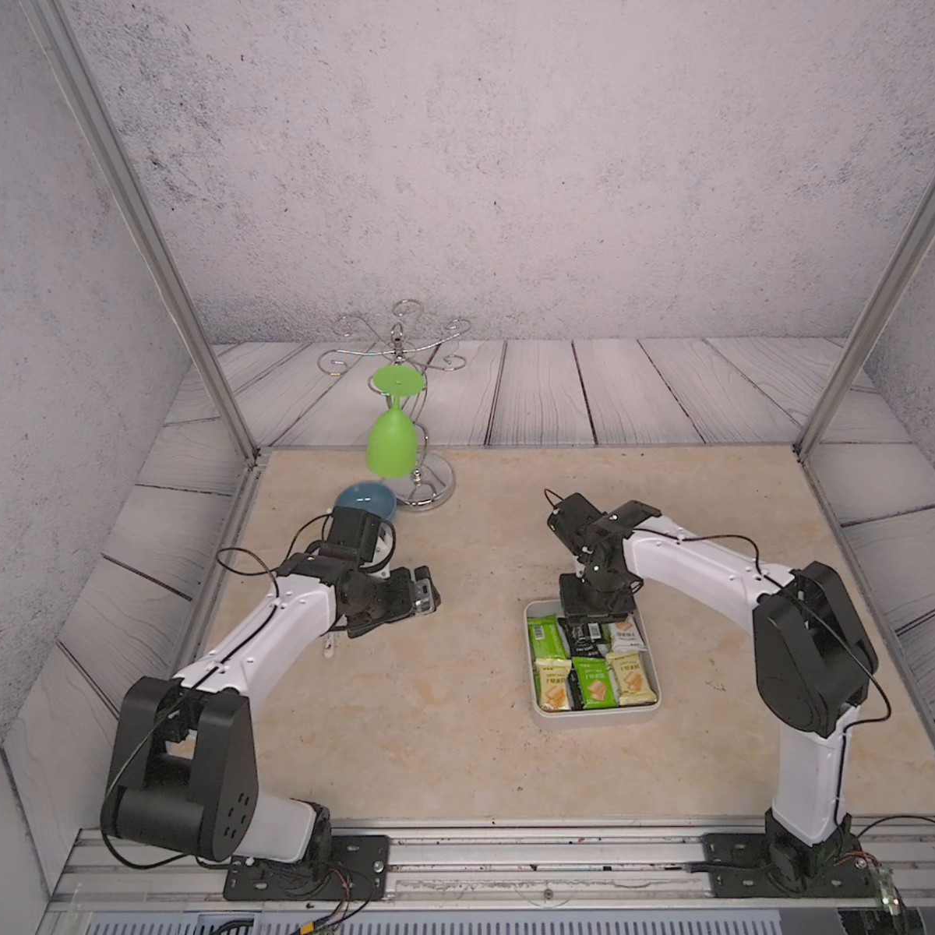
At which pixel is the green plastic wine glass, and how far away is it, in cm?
(391, 447), 90.9 cm
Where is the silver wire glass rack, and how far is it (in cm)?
(430, 485), 122.1 cm
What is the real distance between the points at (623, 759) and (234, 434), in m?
0.950
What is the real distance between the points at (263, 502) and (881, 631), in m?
1.163
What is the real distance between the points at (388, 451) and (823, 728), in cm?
66.1
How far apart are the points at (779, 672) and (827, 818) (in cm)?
22.9
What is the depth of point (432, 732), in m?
0.860
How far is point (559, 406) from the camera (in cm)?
119.9
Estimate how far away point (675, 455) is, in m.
1.240
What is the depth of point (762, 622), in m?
0.504
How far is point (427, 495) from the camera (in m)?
1.160
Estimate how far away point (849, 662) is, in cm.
52.3
